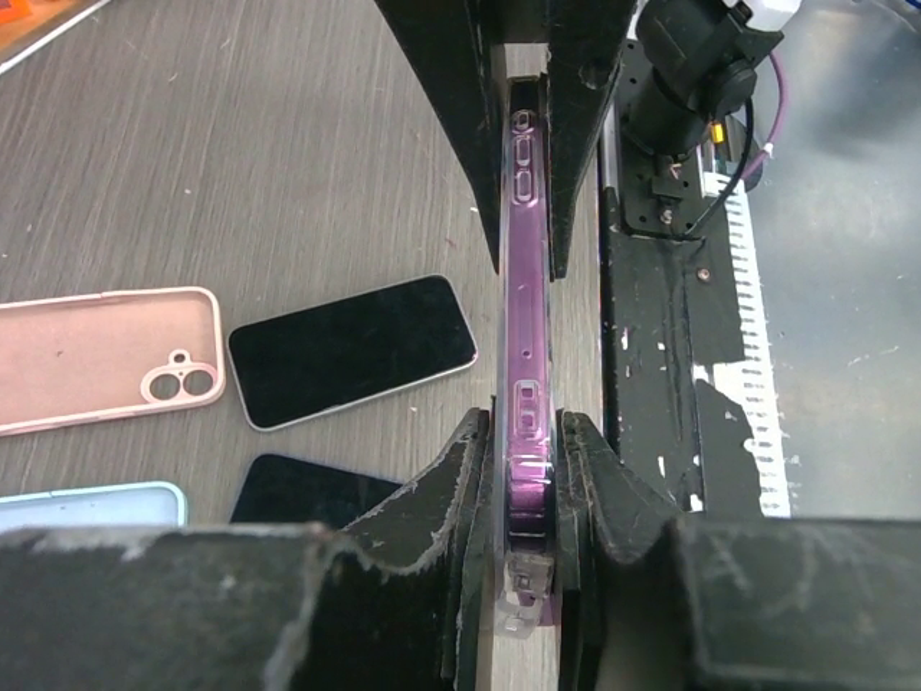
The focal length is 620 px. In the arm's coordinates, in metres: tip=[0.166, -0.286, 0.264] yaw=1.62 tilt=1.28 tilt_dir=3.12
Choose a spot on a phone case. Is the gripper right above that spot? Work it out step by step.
Phone case: pixel (89, 359)
Where the gripper would land: (527, 423)
Offset right in the image ≈ -0.211 m
Offset up in the image ≈ 0.092 m
Image right, in the arm's axes = (cos(yaw), sin(yaw)) = (cos(1.62), sin(1.62)) = (-0.049, 0.999)
Image up, in the arm's axes = (-sin(yaw), cos(yaw)) = (-0.999, -0.049)
Move = offset right × image right + offset up × image up = -0.211 × (-0.049, 0.999) + 0.092 × (-0.999, -0.049) = (-0.082, -0.215) m
Goal = tip + move = (0.166, -0.286) + (-0.082, -0.215) = (0.084, -0.501) m
Distance to move = √((-0.082)² + (-0.215)²) = 0.230 m
Lined up (within 0.02 m)? 0.230 ≥ 0.02, so no
